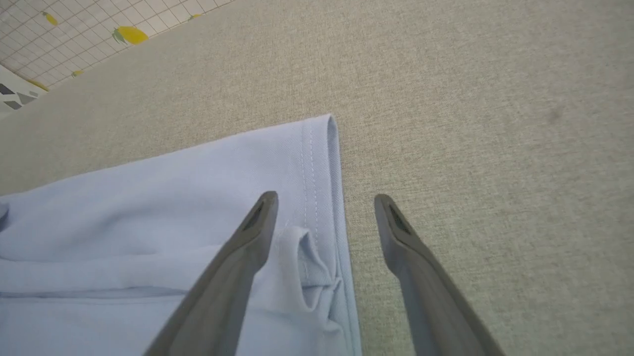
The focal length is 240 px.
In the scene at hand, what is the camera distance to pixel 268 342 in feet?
0.385

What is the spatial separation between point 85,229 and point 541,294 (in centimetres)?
27.2

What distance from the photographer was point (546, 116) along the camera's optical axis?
12.6 centimetres

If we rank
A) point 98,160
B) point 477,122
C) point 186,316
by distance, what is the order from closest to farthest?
point 186,316
point 477,122
point 98,160

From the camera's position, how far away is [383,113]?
0.152 m

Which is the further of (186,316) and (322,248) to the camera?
(322,248)

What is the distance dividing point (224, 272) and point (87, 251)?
171mm

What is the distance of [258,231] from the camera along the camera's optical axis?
0.278 ft

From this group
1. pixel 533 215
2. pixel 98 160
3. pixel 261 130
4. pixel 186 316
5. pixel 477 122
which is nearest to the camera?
pixel 186 316

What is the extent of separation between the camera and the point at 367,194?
13.3cm

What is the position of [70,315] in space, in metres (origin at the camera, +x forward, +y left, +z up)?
(0.151, 0.161, -0.092)

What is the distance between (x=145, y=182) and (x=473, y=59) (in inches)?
9.34

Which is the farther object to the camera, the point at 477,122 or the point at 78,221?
the point at 78,221

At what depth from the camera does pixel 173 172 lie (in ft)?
0.549

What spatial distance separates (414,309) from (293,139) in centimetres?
10.8

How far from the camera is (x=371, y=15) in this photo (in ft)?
0.645

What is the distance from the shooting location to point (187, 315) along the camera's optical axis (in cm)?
5.6

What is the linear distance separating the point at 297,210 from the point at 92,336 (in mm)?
150

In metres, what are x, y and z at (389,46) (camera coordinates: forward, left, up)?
(0.175, -0.053, 0.093)

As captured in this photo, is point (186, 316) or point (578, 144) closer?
point (186, 316)

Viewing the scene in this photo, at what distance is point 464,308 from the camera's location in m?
0.059

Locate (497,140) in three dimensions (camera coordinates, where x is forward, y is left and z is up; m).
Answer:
(0.127, -0.096, 0.019)

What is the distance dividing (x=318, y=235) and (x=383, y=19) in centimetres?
17.5
